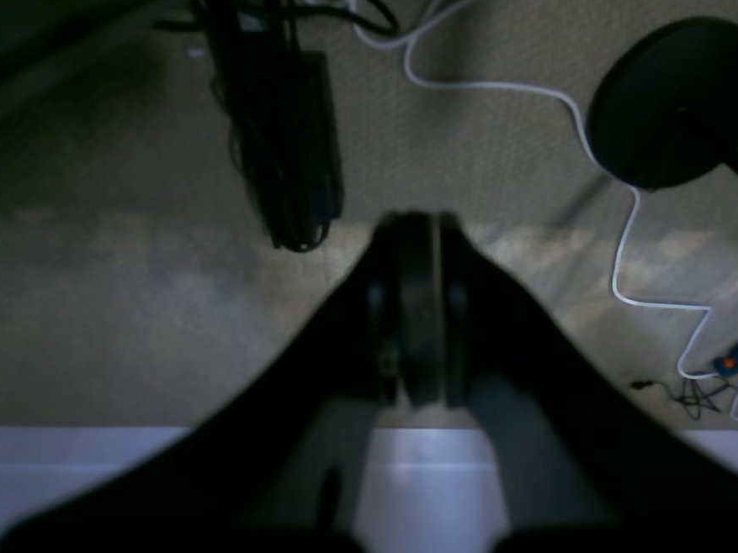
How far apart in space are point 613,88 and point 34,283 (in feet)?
2.188

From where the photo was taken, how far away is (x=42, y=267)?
1.901 feet

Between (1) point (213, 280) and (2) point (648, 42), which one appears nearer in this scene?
(2) point (648, 42)

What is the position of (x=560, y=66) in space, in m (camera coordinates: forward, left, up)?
(0.392, -0.170, 0.187)

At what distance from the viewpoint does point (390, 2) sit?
368 millimetres

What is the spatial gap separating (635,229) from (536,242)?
116mm

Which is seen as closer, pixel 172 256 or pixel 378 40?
pixel 378 40

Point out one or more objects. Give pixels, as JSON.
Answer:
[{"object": "white cord", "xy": [625, 230]}, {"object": "black box", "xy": [290, 139]}]

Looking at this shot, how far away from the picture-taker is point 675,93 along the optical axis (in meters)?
0.384

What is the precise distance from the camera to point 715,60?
0.364 meters

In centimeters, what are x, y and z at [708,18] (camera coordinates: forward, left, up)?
(35.3, -28.7, 22.0)

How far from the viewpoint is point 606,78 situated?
1.291 feet

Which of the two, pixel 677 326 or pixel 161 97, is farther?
pixel 677 326

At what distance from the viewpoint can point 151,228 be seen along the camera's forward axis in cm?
53.6

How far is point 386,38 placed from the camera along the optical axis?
0.386 metres

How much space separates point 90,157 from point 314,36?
0.251 meters

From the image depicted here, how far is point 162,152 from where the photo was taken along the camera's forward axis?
0.473 m

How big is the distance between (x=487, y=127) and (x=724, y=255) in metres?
0.361
